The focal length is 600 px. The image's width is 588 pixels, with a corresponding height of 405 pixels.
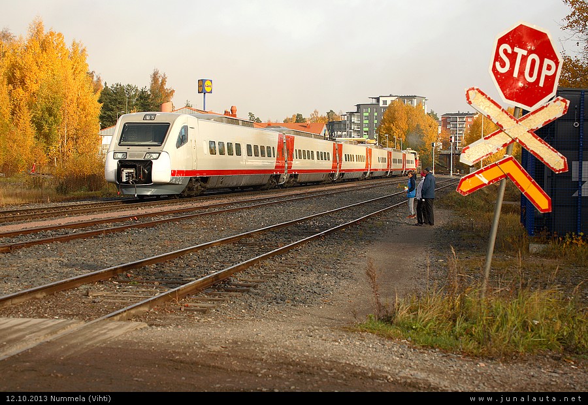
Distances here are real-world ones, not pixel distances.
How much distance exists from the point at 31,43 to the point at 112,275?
132ft

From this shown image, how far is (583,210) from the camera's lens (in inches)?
456

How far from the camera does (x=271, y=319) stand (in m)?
6.71

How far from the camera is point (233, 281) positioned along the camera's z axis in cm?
873

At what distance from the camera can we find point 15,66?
45.0 m

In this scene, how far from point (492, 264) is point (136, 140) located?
14.9m

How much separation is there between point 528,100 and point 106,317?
4.79 metres

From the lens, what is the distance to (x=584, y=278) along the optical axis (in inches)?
366

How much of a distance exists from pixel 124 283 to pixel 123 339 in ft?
9.62

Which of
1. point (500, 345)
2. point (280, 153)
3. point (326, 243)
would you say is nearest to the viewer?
point (500, 345)

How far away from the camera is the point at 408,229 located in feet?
54.7

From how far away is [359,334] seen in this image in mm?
6047

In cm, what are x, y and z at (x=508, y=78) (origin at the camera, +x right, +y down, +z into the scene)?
(209, -121, 585)

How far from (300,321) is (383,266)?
13.9 feet

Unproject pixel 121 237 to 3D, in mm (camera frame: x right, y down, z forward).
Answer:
(-3792, 770, 13234)

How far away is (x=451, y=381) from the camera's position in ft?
15.5

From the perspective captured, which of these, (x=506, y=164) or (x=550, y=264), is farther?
(x=550, y=264)

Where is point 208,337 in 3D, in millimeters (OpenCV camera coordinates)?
(-821, 1299, 5785)

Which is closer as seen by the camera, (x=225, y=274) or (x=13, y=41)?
(x=225, y=274)

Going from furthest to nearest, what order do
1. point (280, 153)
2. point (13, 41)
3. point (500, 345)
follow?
1. point (13, 41)
2. point (280, 153)
3. point (500, 345)

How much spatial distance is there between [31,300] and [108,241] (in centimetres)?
547

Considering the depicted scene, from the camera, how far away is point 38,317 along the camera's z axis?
649 cm
